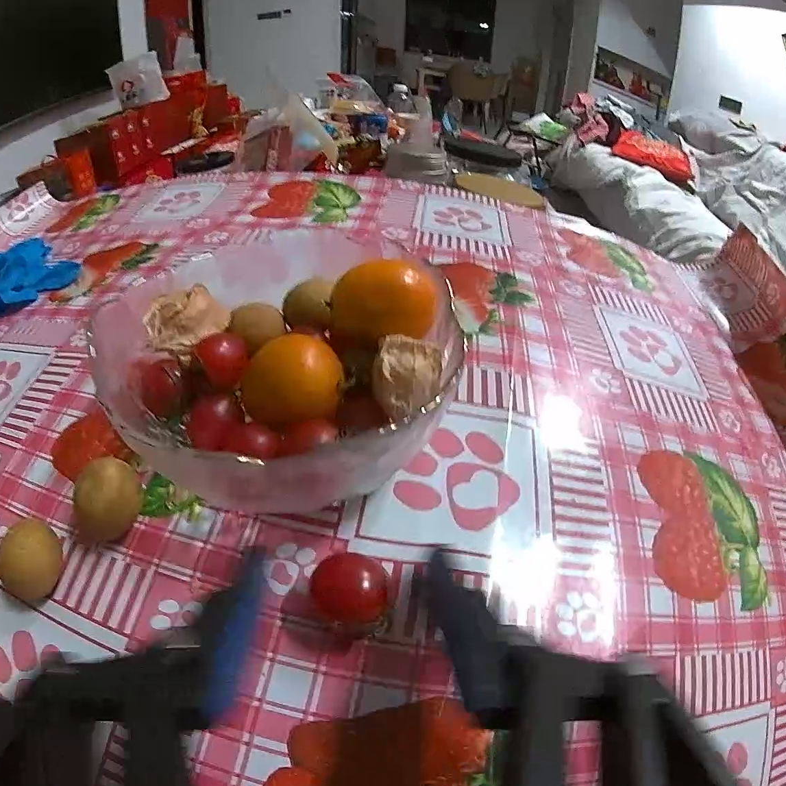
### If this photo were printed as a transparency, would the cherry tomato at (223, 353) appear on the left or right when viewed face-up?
left

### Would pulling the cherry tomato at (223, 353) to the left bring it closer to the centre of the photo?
no

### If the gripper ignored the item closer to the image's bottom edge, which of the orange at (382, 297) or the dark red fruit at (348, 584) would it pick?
the orange

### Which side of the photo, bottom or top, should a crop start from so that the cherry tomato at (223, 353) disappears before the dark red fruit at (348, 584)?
top

